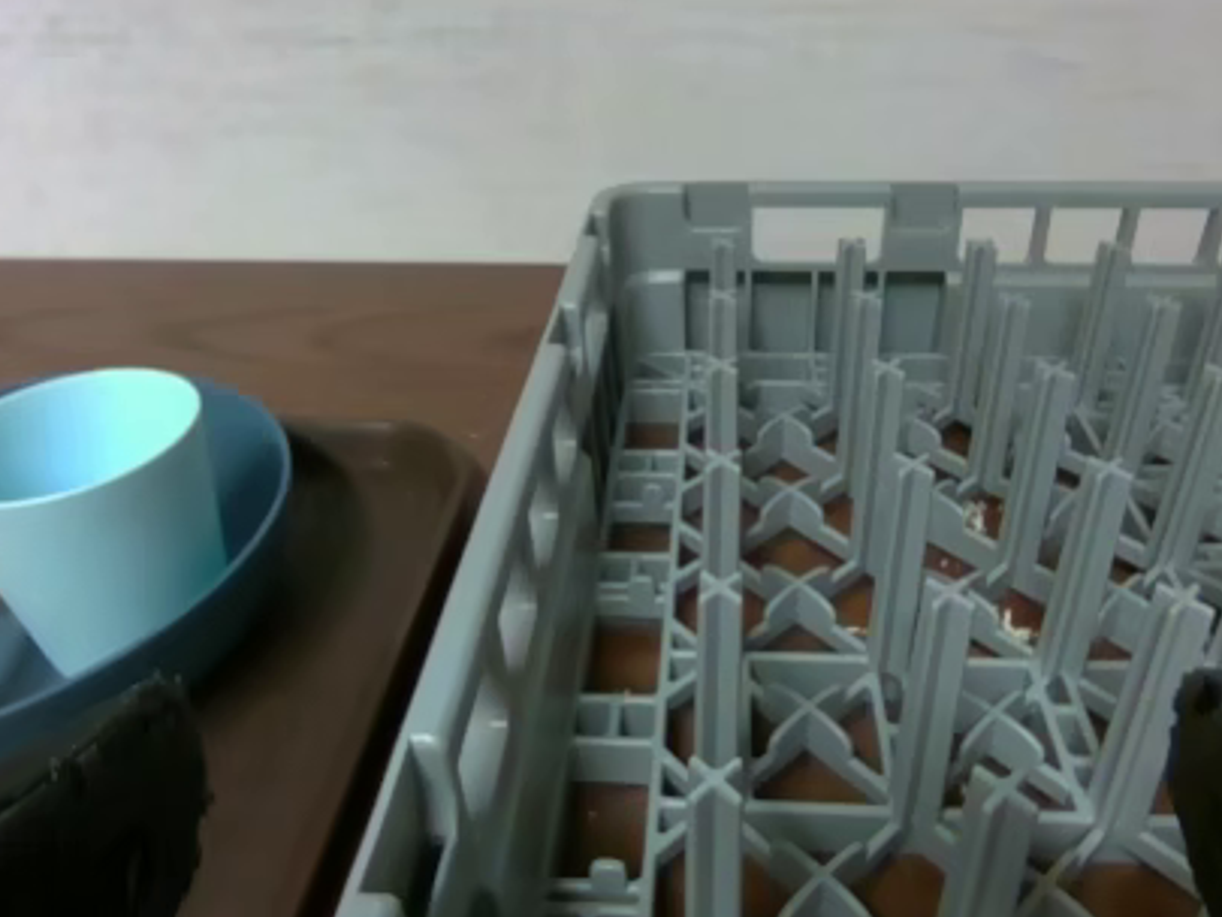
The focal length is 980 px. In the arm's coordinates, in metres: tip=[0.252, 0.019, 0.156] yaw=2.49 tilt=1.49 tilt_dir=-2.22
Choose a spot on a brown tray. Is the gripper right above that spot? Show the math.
Brown tray: pixel (300, 704)
Where the gripper would land: below the picture
Offset right in the picture ~ -0.128 m
Offset up in the picture ~ 0.164 m
Picture right, in the arm's axes = (cos(yaw), sin(yaw)) = (cos(2.49), sin(2.49)) = (-0.795, 0.606)
Picture up, in the arm's axes = (-sin(yaw), cos(yaw)) = (-0.606, -0.795)
Move = offset right * picture right + offset up * picture up = -0.128 * (-0.795, 0.606) + 0.164 * (-0.606, -0.795) = (0.002, -0.208) m
Goal = tip + move = (0.252, 0.019) + (0.002, -0.208) = (0.254, -0.189) m
Distance to move = sqrt(0.002**2 + (-0.208)**2) = 0.208 m
Lined up (within 0.02 m)? 0.208 >= 0.02, so no
